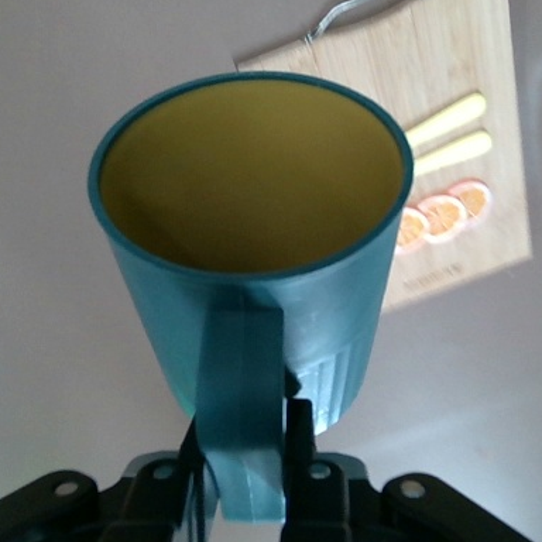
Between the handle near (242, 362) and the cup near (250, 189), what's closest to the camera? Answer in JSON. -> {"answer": "handle"}
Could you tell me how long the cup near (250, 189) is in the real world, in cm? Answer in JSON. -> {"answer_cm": 10.5}
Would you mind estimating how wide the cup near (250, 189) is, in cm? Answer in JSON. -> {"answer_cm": 6.8}
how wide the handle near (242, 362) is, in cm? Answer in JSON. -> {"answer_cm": 1.7}
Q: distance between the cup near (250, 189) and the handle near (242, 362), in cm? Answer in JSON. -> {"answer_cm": 7.9}
